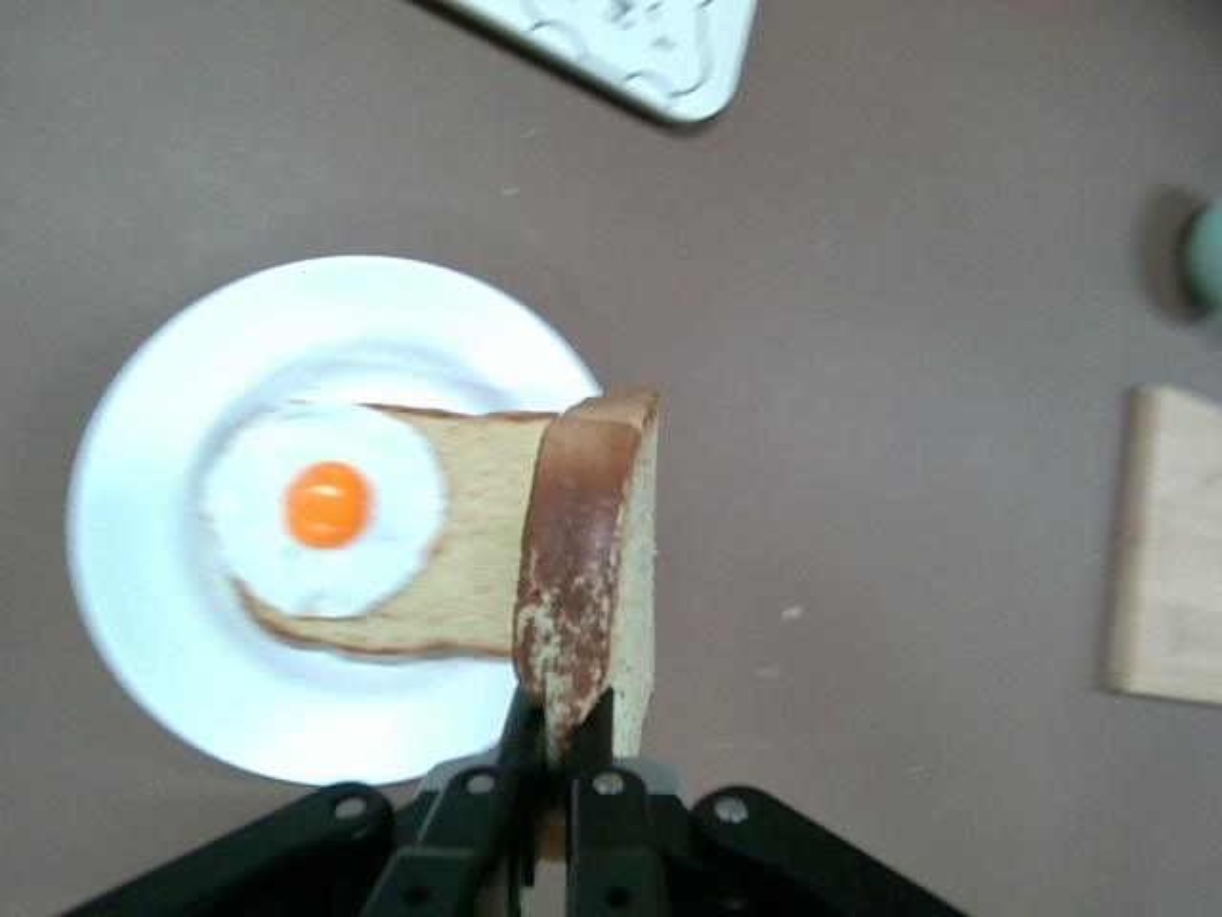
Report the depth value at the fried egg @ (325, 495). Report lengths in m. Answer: 0.302 meters
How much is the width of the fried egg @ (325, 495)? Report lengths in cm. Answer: 9.5 centimeters
